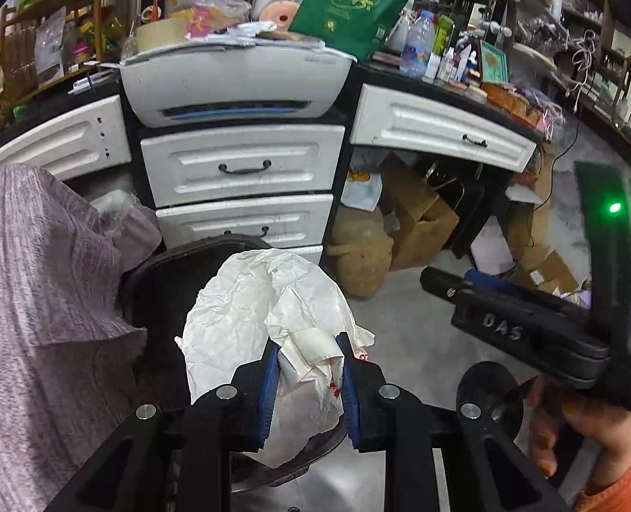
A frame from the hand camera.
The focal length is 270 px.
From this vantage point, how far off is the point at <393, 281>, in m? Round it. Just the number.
1.07

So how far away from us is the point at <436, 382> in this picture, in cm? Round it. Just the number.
80

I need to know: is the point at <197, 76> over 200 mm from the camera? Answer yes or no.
yes

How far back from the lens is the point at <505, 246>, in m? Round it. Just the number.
1.29

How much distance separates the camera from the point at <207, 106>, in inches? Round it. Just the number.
16

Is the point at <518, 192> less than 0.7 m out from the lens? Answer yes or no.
no

